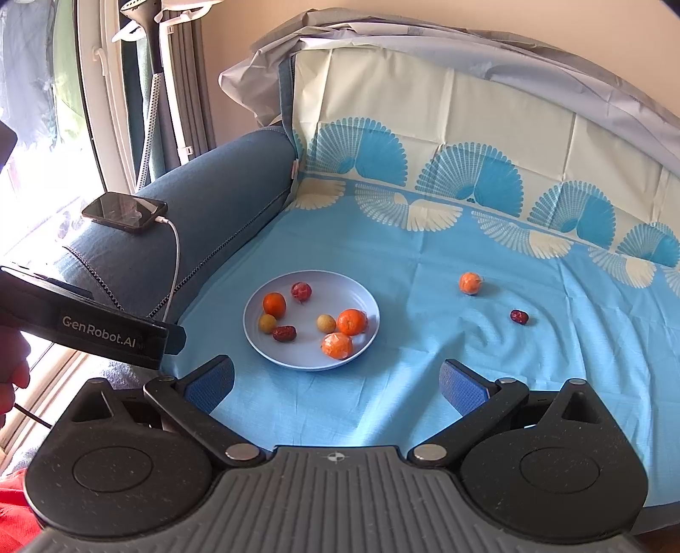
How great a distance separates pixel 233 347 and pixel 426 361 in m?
0.261

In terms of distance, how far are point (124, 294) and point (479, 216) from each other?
0.726 meters

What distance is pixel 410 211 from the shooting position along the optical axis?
0.713m

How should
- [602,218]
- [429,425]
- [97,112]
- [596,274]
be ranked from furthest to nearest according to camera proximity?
1. [97,112]
2. [602,218]
3. [596,274]
4. [429,425]

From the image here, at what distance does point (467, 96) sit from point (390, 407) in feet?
2.167

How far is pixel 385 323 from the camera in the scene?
467 mm

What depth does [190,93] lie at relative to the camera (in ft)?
2.831

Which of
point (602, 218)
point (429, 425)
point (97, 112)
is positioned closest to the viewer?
point (429, 425)

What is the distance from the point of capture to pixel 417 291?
0.522 metres

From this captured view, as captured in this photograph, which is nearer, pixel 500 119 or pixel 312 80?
pixel 500 119

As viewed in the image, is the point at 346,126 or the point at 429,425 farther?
the point at 346,126

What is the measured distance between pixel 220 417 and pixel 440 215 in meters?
0.609

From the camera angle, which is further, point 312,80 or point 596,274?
point 312,80

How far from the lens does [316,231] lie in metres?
0.656

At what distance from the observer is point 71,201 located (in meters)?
1.573

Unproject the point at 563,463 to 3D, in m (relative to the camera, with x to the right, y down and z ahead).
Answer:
(0.045, 0.036, 0.044)

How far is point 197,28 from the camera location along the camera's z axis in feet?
2.499

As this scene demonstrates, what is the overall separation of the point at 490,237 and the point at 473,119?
276mm

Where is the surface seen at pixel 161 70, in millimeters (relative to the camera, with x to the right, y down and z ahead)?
(-483, -588, 627)

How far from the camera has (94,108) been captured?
2.439ft

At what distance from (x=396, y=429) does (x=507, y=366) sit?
0.624 ft

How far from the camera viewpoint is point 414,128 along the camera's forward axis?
66.5 centimetres

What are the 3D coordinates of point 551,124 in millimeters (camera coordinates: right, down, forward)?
(495, -372, 545)
